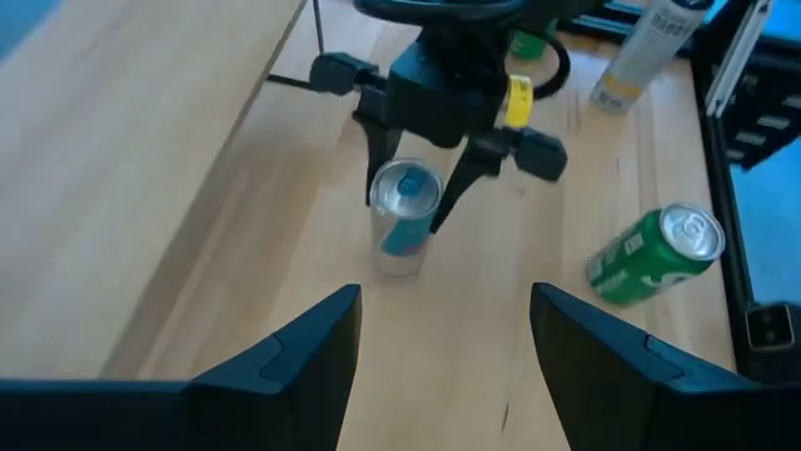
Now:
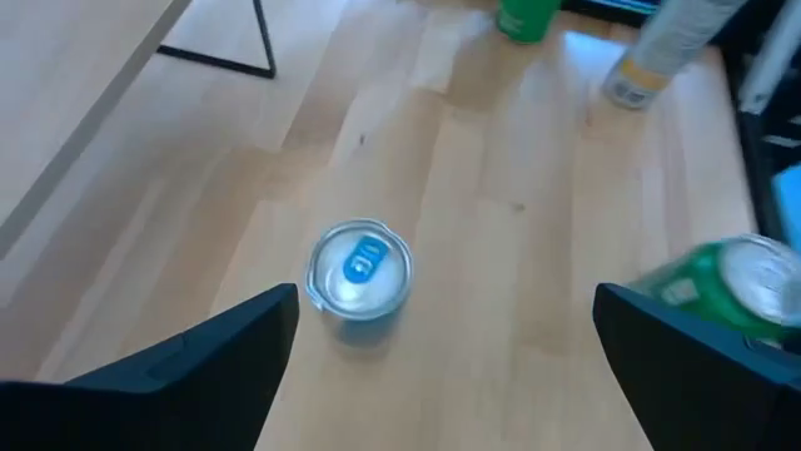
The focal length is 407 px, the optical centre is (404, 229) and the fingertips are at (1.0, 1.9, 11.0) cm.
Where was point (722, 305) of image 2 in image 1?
[661, 249]
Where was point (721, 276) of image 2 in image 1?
[659, 230]
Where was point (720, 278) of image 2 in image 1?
[659, 231]
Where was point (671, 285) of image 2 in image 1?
[630, 239]
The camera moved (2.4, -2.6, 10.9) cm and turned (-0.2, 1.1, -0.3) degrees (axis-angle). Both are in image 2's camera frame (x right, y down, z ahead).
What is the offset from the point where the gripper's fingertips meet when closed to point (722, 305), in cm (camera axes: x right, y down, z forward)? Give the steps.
Match in image 1: (661, 249)
Lens distortion: small
Without the rotation = (661, 249) rotated by (0.2, -1.1, 0.3) degrees = (650, 249)
Disparity in x = 650 − 722 = -72 px
Pixels from centre = 650 − 404 = 246 px
Depth = (focal length × move right − pixels from centre × move ahead) / disparity = (407 × 2.4 − 246 × 10.9) / (-72) = (976.8 − 2681.4) / (-72) = -1704.6 / (-72) = 23.7 cm
Right of the camera ≈ 18.9 cm
Down from the camera ≈ 4.4 cm
From the fingertips = (right, down, depth) − fingertips = (18.9, 4.4, 23.7) − (1.0, 1.9, 11.0) = (17.9, 2.5, 12.7) cm
Would closing now pinch that exact spot? no
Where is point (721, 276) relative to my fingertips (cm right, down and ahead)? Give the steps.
Match in image 1: (659, 230)
Lens distortion: small
Without the rotation = (659, 230) rotated by (0.2, -1.1, 0.3) degrees = (648, 230)
Disparity in x = 648 − 721 = -73 px
Pixels from centre = 648 − 404 = 244 px
Depth = (focal length × move right − pixels from centre × move ahead) / disparity = (407 × 2.4 − 244 × 10.9) / (-73) = (976.8 − 2659.6) / (-73) = -1682.8 / (-73) = 23.1 cm
Right of the camera ≈ 18.3 cm
Down from the camera ≈ 2.7 cm
From the fingertips = (right, down, depth) − fingertips = (18.3, 2.7, 23.1) − (1.0, 1.9, 11.0) = (17.3, 0.8, 12.1) cm
Would closing now pinch that exact spot? no
